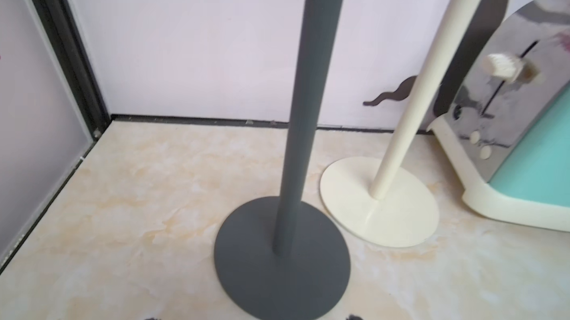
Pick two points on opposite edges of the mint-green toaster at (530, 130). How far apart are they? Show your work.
Physical size ≈ 22.8 cm
Edge pixels: (530, 3), (530, 225)
Size in the image = 225 - 3 = 222 px
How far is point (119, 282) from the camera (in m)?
0.250
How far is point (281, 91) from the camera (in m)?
0.439
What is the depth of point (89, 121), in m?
0.439
